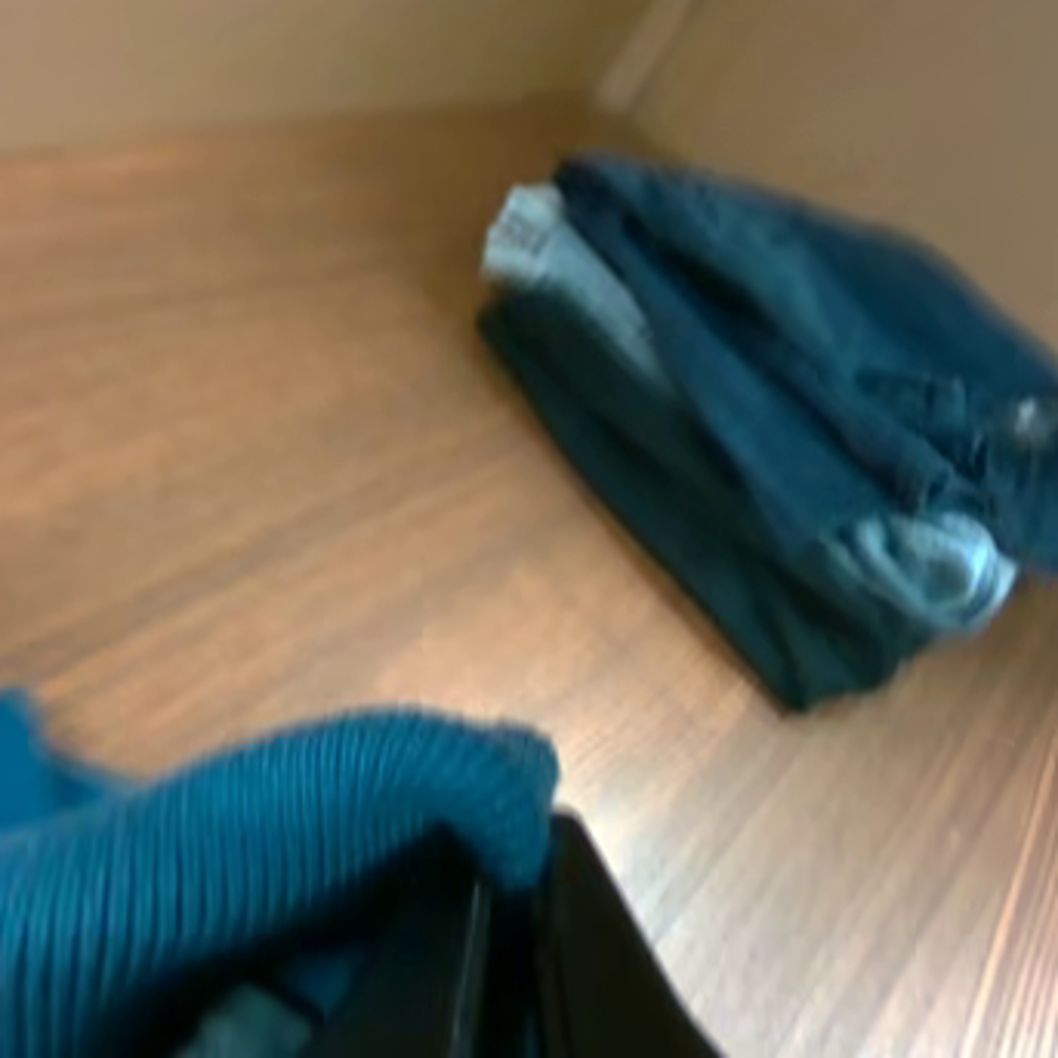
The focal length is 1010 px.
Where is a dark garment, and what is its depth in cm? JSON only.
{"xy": [825, 646], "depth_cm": 40.6}
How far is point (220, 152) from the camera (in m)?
0.506
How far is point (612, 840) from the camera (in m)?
0.321
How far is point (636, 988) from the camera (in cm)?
6.2
